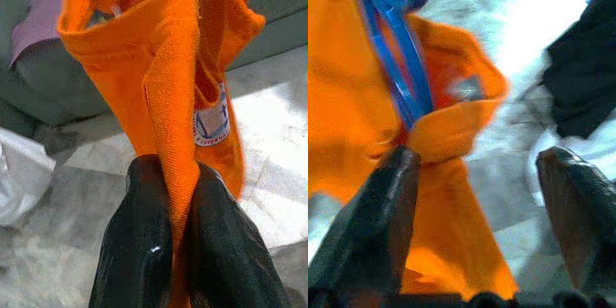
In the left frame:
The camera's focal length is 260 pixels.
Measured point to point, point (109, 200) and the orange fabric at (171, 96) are 36 in apart.
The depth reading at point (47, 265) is 36 in.
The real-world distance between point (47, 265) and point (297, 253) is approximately 32 in.
